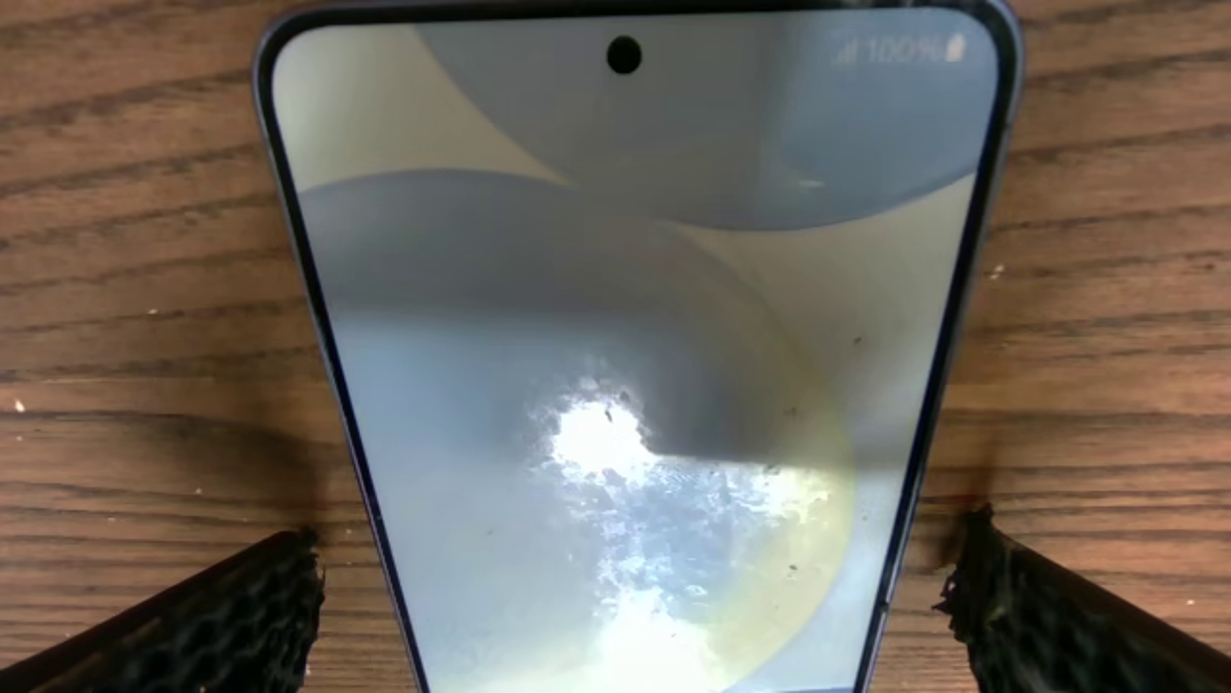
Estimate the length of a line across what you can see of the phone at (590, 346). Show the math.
True span ≈ 7.9 cm
Edges: (324, 346), (953, 346)
Span in pixels = 953 - 324 = 629 px
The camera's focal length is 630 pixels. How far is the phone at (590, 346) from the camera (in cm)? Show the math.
Distance = focal length × true span / span in pixels = 630 × 7.9 / 629 = 7.9 cm
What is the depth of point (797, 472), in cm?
8.6
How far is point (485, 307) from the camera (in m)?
0.075
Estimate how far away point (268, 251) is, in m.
0.079
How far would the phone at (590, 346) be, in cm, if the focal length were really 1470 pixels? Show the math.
Distance = focal length × true span / span in pixels = 1470 × 7.9 / 629 = 18.5 cm
